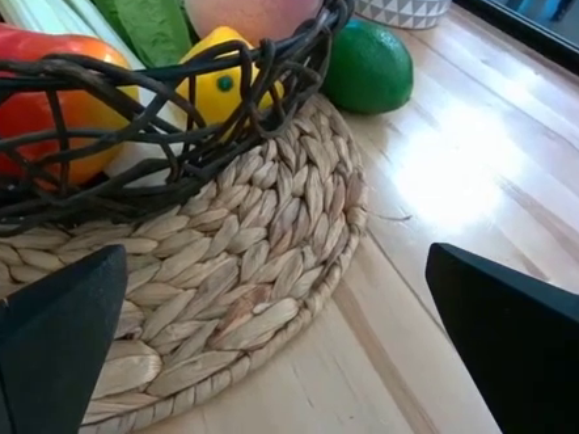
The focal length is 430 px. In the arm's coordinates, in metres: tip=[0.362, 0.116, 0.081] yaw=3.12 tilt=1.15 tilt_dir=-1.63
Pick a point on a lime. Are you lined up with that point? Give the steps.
Lime: at (368, 67)
Where the gripper would land if lowered straight down: (256, 404)
Offset right in the picture ~ 0.077 m
Offset up in the picture ~ 0.215 m
Picture right, in the arm's axes = (cos(yaw), sin(yaw)) = (cos(3.12), sin(3.12)) = (-1.000, 0.022)
Picture up, in the arm's axes = (-sin(yaw), cos(yaw)) = (-0.022, -1.000)
Move = offset right * picture right + offset up * picture up = 0.077 * (-1.000, 0.022) + 0.215 * (-0.022, -1.000) = (-0.082, -0.213) m
New position = tip + move = (0.362, 0.116) + (-0.082, -0.213) = (0.280, -0.097) m
Distance to move = sqrt((-0.082)**2 + (-0.213)**2) = 0.228 m
Lined up (within 0.02 m)? 0.228 >= 0.02, so no
